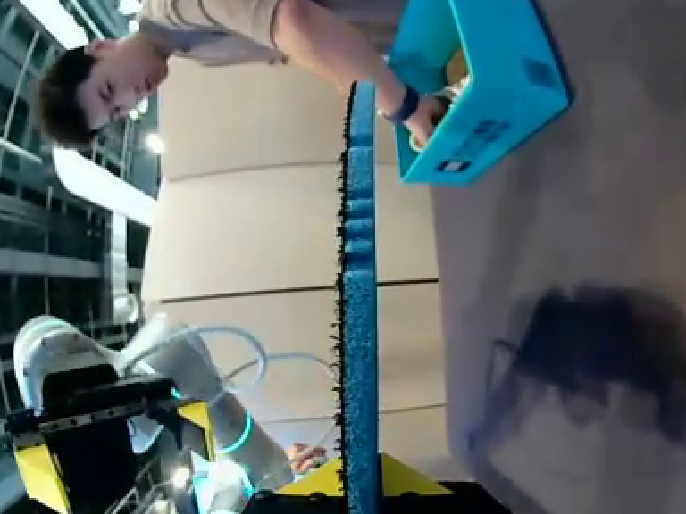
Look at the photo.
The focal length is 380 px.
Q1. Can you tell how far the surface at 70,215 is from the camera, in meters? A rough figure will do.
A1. About 4.83 meters

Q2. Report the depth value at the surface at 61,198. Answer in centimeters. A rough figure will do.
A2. About 456 centimeters

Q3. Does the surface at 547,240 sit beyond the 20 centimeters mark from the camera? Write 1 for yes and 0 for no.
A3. 1

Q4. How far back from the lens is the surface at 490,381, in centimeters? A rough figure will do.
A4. About 66 centimeters

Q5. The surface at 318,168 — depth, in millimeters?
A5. About 1944 millimeters

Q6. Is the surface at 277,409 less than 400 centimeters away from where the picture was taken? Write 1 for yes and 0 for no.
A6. 1

